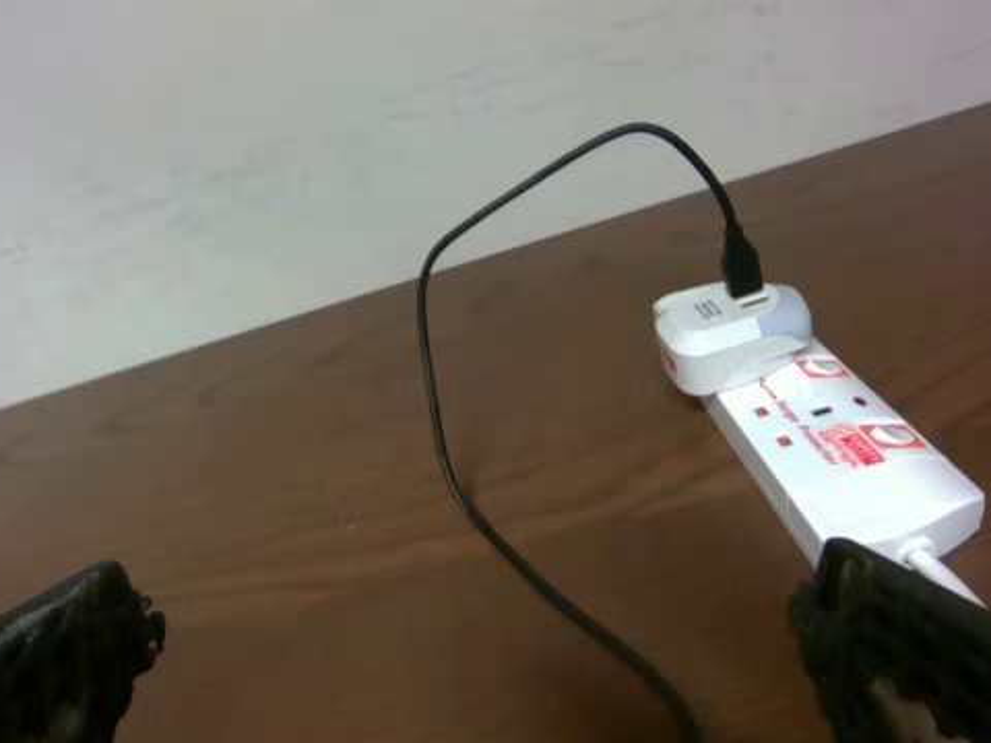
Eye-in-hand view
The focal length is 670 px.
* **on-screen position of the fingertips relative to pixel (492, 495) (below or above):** Below
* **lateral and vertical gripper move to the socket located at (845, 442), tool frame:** Right 0.160 m, down 0.072 m
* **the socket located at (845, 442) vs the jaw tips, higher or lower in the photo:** Higher
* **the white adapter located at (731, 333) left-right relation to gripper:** Right
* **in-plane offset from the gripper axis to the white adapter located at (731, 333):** Right 0.129 m, down 0.045 m
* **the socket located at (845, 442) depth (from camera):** 0.276 m
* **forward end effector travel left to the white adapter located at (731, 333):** 0.224 m
